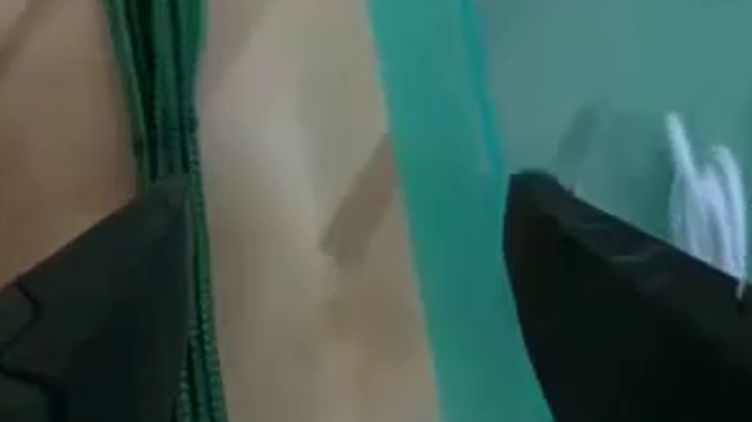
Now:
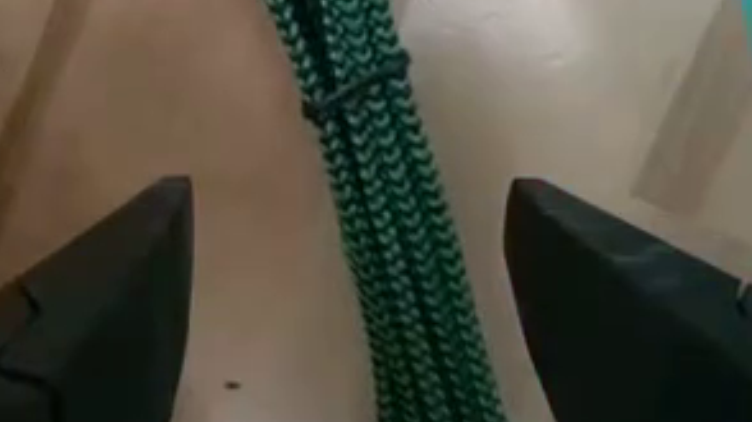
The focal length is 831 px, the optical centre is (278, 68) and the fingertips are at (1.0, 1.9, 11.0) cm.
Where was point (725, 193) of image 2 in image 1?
[373, 255]
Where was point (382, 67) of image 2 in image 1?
[184, 127]
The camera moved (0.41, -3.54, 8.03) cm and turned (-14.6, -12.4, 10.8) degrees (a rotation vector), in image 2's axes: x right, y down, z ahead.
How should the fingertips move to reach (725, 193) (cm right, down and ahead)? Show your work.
Match in image 1: (373, 255)
Lens distortion: small
With the camera's turn undone = (373, 255) rotated by (14.6, 12.4, -10.8) degrees = (573, 6)
Shift in y = 6 - 193 = -187 px
Pixels from centre = 6 - 68 = -62 px
Depth = (focal length * move down - pixels from centre * move ahead) / shift = (831 * (-3.54) - (-62) * 8.03) / (-187) = (-2941.74 - (-497.86)) / (-187) = -2443.88 / (-187) = 13.1 cm
Right of the camera = (x - centre x) * depth / focal length = (725 - 278) * 13.1 / 831 = 7.0 cm
Down from the camera = (y - centre y) * depth / focal length = (193 - 68) * 13.1 / 831 = 2.0 cm
From the fingertips = (right, down, depth) - fingertips = (7.0, 2.0, 13.1) - (1.0, 1.9, 11.0) = (6.0, 0.1, 2.1) cm
Between the fingers? no
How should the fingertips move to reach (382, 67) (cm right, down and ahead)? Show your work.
Match in image 1: (184, 127)
Lens distortion: small
With the camera's turn undone = (184, 127) rotated by (14.6, 12.4, -10.8) degrees = (357, -86)
Shift in y = -86 - 67 = -153 px
Pixels from centre = -86 - 68 = -154 px
Depth = (focal length * move down - pixels from centre * move ahead) / shift = (831 * (-3.54) - (-154) * 8.03) / (-153) = (-2941.74 - (-1236.62)) / (-153) = -1705.12 / (-153) = 11.1 cm
Right of the camera = (x - centre x) * depth / focal length = (382 - 278) * 11.1 / 831 = 1.4 cm
Down from the camera = (y - centre y) * depth / focal length = (67 - 68) * 11.1 / 831 = 0.0 cm
From the fingertips = (right, down, depth) - fingertips = (1.4, 0.0, 11.1) - (1.0, 1.9, 11.0) = (0.4, -1.9, 0.1) cm
Between the fingers? maybe
